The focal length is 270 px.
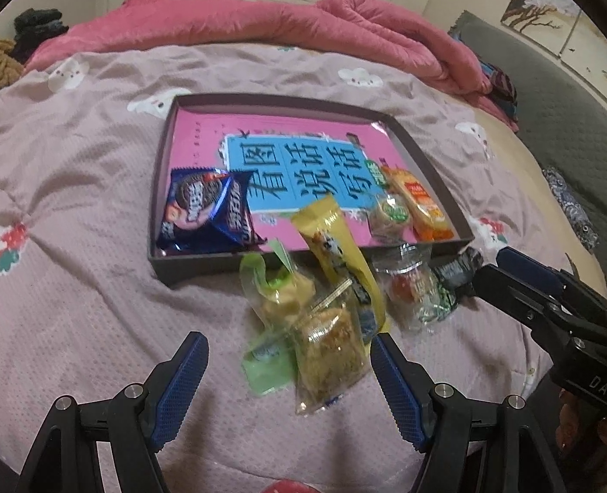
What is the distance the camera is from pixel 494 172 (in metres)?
0.437

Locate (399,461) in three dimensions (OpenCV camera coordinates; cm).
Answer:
(7.2, 15.2, 13.9)

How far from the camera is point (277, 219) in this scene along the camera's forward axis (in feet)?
0.737

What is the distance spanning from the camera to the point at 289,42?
1.898ft

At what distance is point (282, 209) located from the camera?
0.763 feet

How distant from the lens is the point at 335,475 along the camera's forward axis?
0.127m

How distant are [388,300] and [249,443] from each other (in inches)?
5.96

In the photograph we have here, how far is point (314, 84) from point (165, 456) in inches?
19.47

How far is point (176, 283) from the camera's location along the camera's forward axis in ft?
0.525

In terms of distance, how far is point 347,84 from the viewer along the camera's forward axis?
418 millimetres

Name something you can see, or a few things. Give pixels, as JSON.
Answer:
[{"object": "blanket", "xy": [59, 236]}, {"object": "tray", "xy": [437, 172]}]

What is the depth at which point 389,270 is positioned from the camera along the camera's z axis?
0.657 feet

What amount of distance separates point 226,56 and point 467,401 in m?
0.540

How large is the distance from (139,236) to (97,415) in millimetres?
154

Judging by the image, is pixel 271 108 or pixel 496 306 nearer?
pixel 496 306

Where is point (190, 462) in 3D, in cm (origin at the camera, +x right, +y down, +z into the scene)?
(-6.6, 12.6, 11.0)

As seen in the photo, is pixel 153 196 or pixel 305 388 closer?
pixel 305 388

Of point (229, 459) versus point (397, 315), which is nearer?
point (229, 459)
